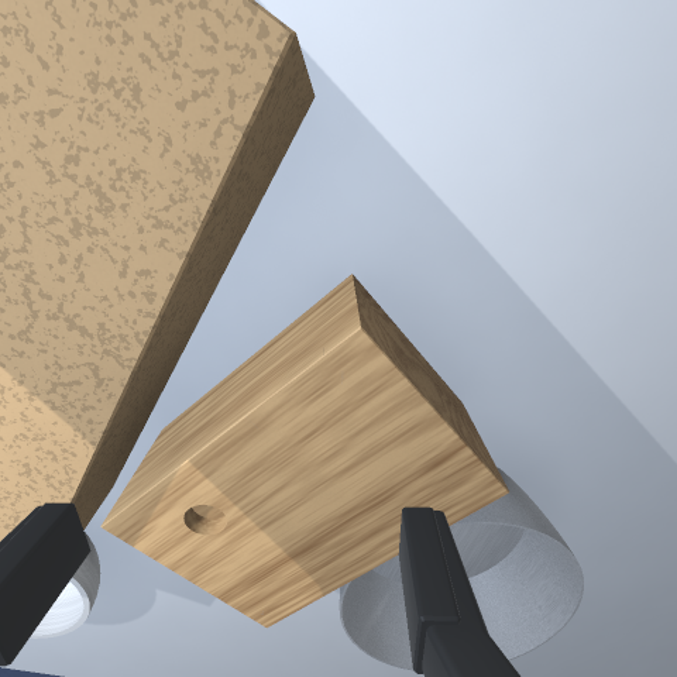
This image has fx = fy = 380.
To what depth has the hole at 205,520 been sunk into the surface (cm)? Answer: 0.9 cm
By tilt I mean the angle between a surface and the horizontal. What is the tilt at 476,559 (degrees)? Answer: 0 deg
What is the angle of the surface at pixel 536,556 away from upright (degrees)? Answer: 11 deg
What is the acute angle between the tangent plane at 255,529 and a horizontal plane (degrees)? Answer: 0 deg
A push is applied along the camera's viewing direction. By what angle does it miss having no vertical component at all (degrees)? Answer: 65 deg
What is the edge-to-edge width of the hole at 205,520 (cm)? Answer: 1.9 cm
